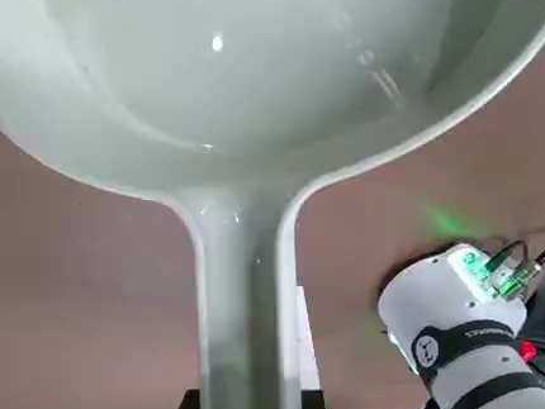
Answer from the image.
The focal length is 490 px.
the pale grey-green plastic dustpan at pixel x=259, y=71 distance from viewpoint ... 19.9cm
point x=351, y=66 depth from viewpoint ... 19.3cm
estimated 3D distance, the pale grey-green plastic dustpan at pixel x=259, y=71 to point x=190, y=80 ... 2.8cm
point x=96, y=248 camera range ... 53.7cm
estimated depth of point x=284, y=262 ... 13.6cm
